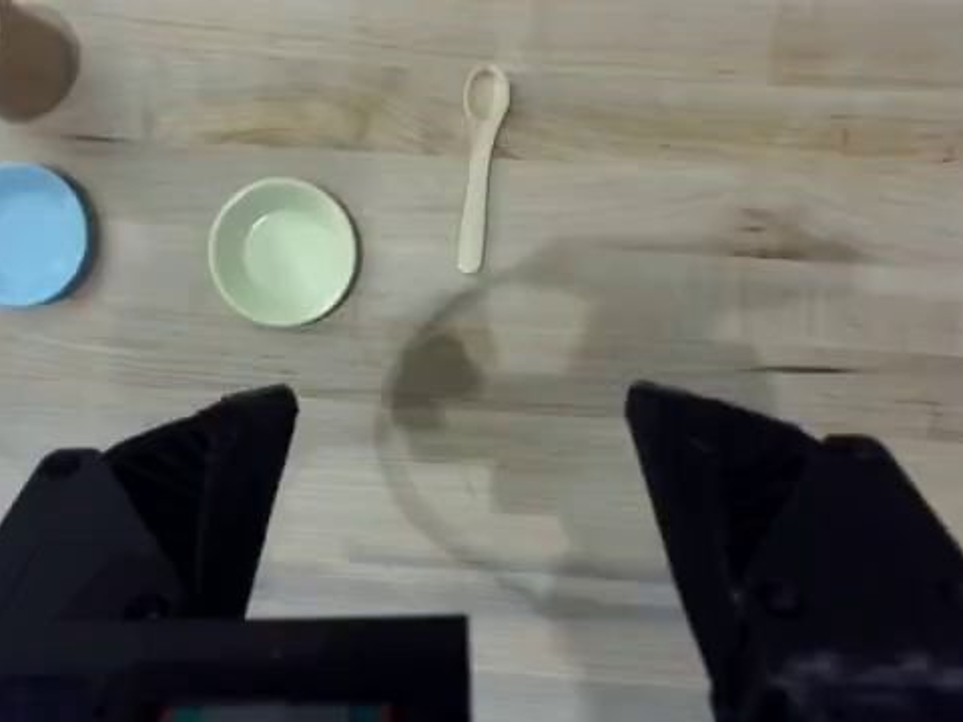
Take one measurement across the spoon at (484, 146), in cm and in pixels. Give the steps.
True size: about 10.8 cm
Opposite edges: (480, 270), (488, 66)
Apparent size = sqrt((488 - 480)^2 + (270 - 66)^2) = 204 px
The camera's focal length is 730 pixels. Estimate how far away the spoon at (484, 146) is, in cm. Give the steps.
Distance = focal length * true size / apparent size = 730 * 10.8 / 204 = 38.6 cm
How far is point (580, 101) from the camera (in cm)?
39.0
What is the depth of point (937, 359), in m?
0.385
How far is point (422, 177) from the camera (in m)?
0.396
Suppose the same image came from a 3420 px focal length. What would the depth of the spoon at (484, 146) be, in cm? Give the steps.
Distance = focal length * true size / apparent size = 3420 * 10.8 / 204 = 181.1 cm
